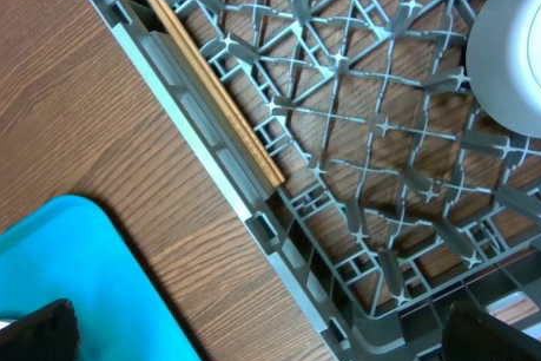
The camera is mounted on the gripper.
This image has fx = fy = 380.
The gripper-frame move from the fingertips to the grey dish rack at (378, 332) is 10 cm to the right, 18 cm down and 17 cm forward.
